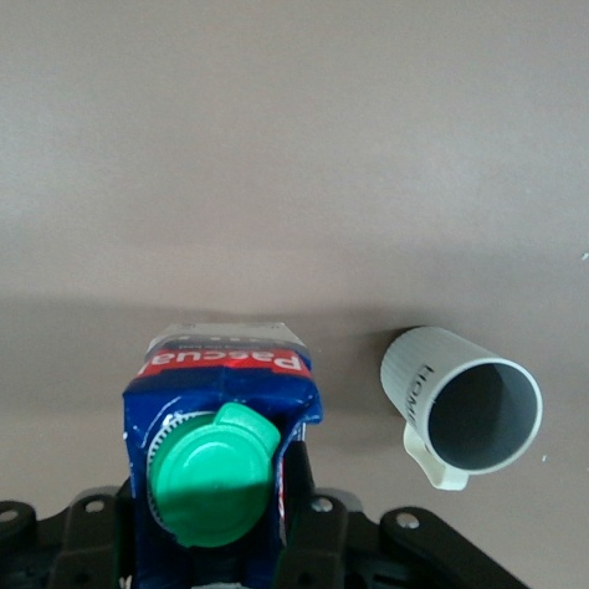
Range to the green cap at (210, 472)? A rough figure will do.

~5 in

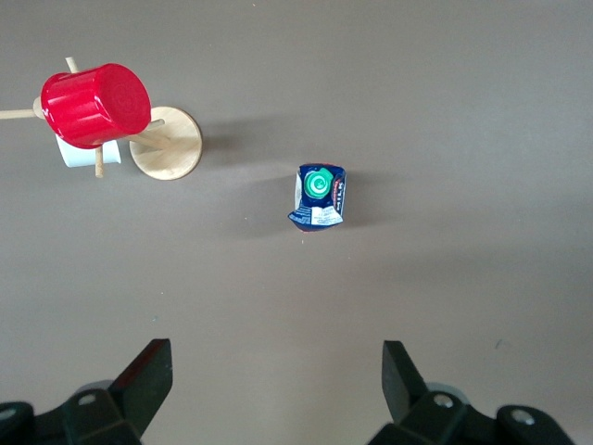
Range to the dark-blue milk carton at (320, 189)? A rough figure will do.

~17 in

